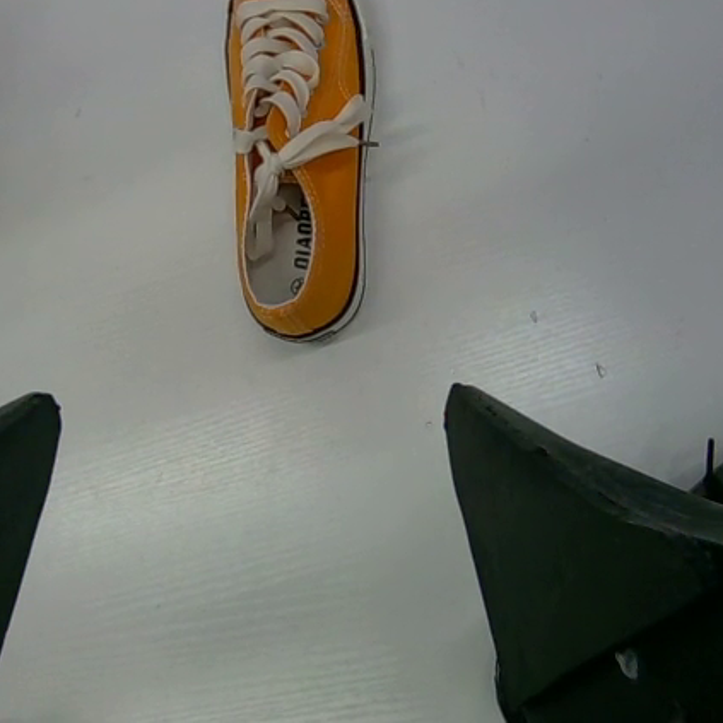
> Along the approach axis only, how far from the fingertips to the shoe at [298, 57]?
Approximately 10.1 in.
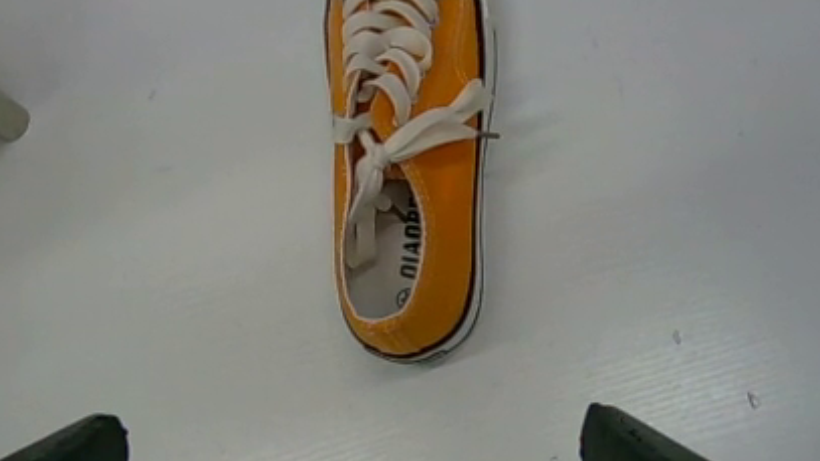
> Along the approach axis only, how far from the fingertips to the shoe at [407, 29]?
Approximately 10.4 in.
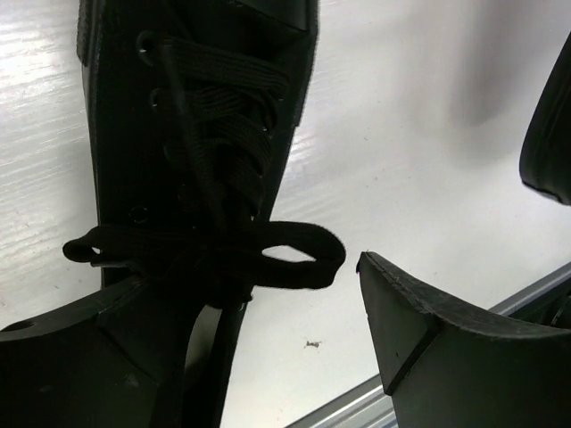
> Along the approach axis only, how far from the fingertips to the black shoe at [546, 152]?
Approximately 1.9 in.
